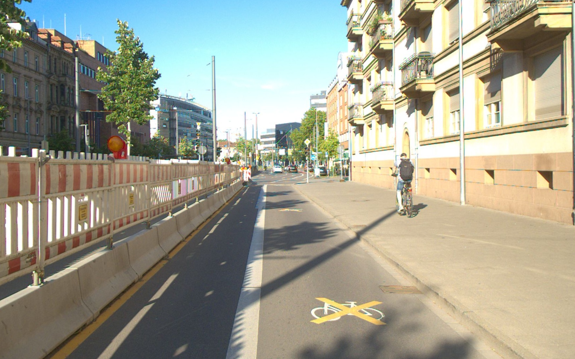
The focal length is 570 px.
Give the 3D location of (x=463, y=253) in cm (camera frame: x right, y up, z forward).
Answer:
(290, -116, 941)

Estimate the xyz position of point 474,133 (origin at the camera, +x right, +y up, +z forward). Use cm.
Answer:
(621, 146, 1894)

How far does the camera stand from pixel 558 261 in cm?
837

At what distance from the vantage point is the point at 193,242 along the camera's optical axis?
11612 millimetres

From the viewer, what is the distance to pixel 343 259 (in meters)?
9.66

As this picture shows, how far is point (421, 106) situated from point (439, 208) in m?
8.64

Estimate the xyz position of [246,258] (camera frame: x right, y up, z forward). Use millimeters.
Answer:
(-703, -1277, 9700)

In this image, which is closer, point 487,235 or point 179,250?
point 179,250

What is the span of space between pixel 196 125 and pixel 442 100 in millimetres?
24712

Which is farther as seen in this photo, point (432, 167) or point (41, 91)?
point (41, 91)

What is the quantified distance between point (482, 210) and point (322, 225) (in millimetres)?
5080

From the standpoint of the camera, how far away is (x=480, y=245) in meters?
10.1

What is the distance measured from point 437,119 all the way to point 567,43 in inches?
406

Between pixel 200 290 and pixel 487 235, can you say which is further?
pixel 487 235

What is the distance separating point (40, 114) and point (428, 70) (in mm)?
59512

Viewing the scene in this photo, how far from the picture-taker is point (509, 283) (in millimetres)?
7125

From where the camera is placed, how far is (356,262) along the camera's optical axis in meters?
9.40

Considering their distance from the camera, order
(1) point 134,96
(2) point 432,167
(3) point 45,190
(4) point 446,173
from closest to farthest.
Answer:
(3) point 45,190 < (1) point 134,96 < (4) point 446,173 < (2) point 432,167

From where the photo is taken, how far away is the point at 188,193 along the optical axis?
13.6 meters

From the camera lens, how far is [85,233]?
5974mm

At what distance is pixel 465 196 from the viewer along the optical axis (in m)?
19.5

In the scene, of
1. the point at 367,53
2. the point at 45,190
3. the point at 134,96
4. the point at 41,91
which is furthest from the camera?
the point at 41,91

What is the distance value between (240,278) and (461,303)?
3.05 m
